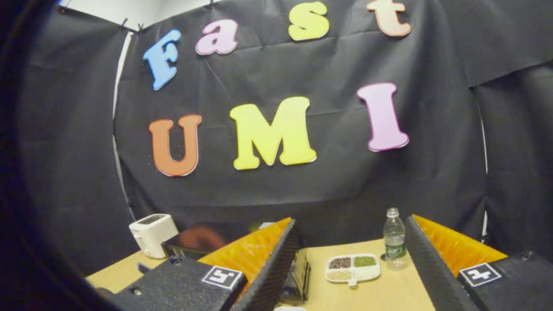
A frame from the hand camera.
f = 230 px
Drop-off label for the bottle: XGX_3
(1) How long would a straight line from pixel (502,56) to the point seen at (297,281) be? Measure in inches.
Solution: 40.9in
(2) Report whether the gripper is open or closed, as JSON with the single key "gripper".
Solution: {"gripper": "open"}
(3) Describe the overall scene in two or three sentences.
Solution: A gripper with two dark fingers and orange inner surfaces reaches toward a light wooden table holding a white divided dish, a clear plastic bottle, a white appliance-like object and some dark equipment. Behind the table hangs a black curtain with colorful letters spelling "Fast UMI".
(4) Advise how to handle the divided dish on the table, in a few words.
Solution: Keep it level to avoid spilling.
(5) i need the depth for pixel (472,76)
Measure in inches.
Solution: 23.8in
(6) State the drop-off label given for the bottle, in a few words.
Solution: XGX_3
